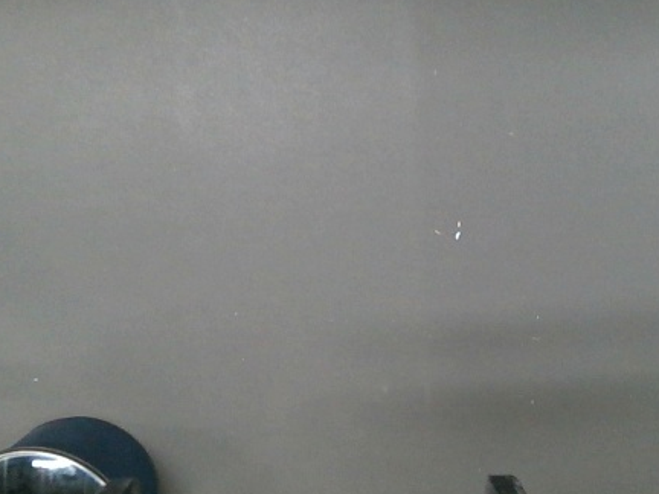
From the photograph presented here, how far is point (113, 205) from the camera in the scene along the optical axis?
0.571 metres

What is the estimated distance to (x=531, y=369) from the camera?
56.2cm

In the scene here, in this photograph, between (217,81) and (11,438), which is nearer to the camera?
(217,81)

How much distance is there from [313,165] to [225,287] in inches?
5.67

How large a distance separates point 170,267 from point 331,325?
0.165 m

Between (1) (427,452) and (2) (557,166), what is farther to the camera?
(1) (427,452)

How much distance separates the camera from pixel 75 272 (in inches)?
22.91

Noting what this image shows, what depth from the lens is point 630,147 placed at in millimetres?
532

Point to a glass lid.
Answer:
(20, 493)

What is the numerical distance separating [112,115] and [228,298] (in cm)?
19.9

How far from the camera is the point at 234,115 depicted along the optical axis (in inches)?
21.80

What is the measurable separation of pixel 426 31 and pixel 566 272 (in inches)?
10.05

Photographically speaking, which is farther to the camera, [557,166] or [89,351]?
[89,351]

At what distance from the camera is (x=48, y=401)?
601 mm

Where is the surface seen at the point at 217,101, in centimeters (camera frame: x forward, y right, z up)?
(55.3, -10.2, 13.2)

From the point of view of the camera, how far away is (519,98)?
534mm

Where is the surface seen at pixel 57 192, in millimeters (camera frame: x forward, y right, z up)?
(573, -257, 50)

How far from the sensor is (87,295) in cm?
58.4
